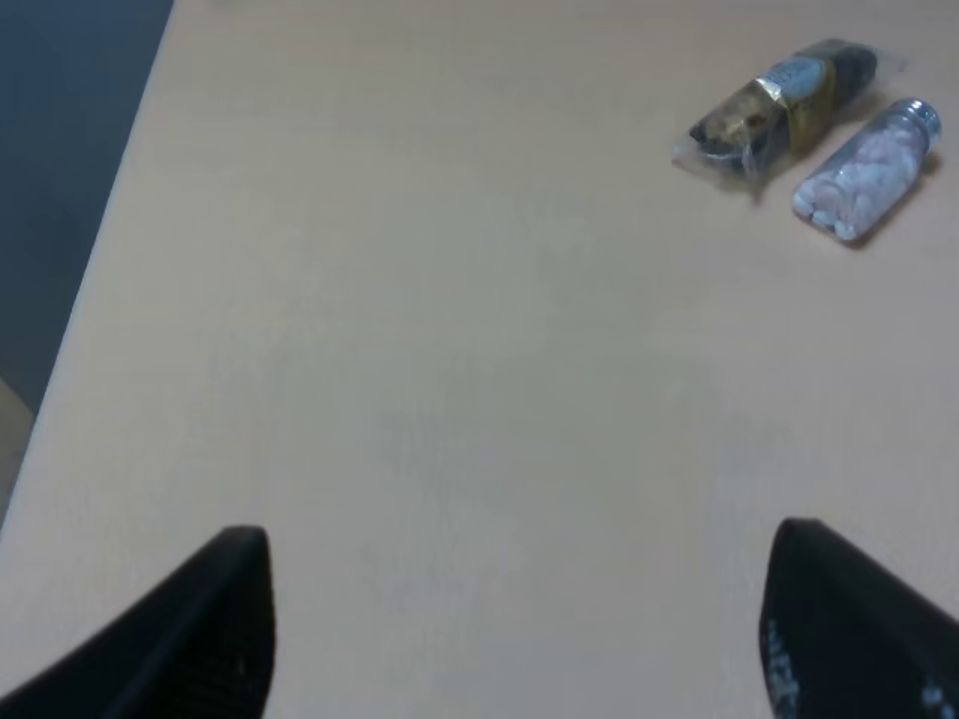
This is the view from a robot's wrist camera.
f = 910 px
what depth is the bottle located at [857, 186] at
Reply in plain English. -> Looks like 0.493 m.
What's the sideways correction so the jaws line up with the bottle located at [857, 186]? Reply in plain English. -> Roughly 0.198 m to the right for the bottle located at [857, 186].
